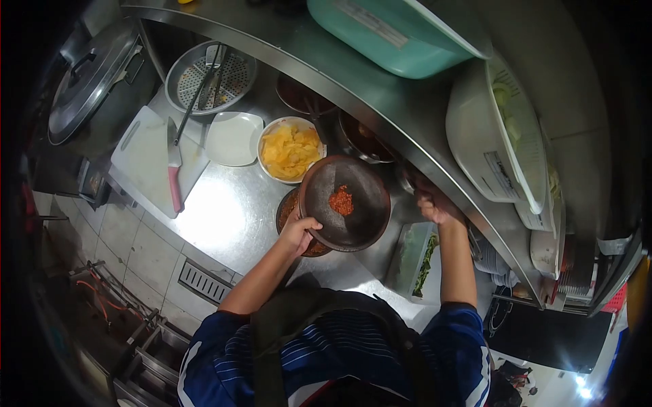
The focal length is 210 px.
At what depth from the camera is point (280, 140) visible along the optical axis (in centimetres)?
46.7

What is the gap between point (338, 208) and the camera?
0.43m

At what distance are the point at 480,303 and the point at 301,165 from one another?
1.11 metres

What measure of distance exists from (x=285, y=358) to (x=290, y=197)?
14.92 inches

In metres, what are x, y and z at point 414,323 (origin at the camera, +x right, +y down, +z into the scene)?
(0.293, 0.450, 0.666)

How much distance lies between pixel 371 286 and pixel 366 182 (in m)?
0.33

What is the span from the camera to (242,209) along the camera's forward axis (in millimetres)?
482

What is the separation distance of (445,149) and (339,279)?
1.507 feet

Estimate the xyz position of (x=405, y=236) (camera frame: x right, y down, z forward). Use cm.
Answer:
(21.2, 9.5, 62.2)

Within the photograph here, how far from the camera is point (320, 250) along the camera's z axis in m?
0.52

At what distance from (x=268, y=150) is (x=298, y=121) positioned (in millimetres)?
113

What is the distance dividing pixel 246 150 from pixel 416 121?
422 mm

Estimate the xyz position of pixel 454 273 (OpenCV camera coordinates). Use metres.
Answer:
(0.230, 0.133, 0.350)

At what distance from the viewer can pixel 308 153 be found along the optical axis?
1.583 ft

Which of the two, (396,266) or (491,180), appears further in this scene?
(396,266)

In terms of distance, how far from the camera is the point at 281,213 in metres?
0.50

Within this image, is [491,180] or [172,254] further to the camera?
[172,254]

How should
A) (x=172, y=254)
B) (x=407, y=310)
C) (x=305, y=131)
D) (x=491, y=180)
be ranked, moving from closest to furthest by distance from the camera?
(x=491, y=180)
(x=305, y=131)
(x=407, y=310)
(x=172, y=254)

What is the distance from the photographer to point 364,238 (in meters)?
0.43

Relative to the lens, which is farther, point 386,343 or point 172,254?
point 172,254

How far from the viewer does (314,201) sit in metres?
0.41

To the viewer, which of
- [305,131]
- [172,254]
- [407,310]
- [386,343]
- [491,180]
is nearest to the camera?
[491,180]

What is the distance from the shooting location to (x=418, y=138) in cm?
22.1
